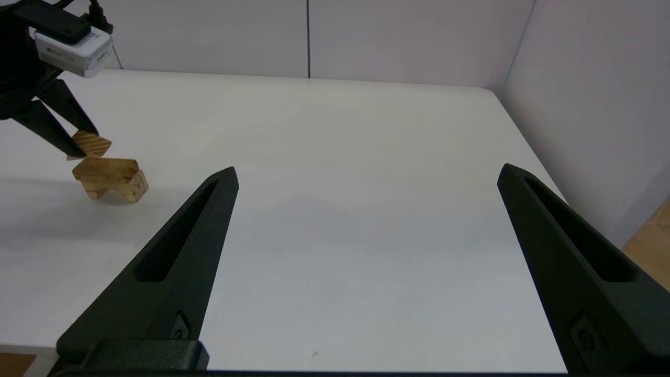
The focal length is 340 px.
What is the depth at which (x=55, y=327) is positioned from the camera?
272 mm

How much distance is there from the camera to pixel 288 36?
2.076 feet

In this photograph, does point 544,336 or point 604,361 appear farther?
point 544,336

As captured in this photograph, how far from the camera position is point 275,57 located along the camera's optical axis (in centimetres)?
66.0

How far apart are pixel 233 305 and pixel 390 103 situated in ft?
1.443

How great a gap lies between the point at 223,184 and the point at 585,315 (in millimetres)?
102

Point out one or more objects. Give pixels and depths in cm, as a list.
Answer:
- wedge (90,144): 36.0 cm
- slab (105,168): 36.9 cm
- arched block (123,189): 37.9 cm

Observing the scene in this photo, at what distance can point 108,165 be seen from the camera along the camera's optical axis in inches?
14.60

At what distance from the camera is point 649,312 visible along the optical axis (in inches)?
2.60

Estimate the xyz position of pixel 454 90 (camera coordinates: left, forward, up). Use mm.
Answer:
(-227, 647, 192)

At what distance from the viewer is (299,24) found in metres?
0.617

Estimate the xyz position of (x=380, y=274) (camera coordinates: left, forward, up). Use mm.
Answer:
(-42, 317, -78)

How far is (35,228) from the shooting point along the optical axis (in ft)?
1.170

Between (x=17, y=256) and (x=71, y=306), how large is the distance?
0.100 meters

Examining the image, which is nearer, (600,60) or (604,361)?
(604,361)

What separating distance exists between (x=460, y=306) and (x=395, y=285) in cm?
5.8

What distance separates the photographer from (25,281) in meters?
0.305
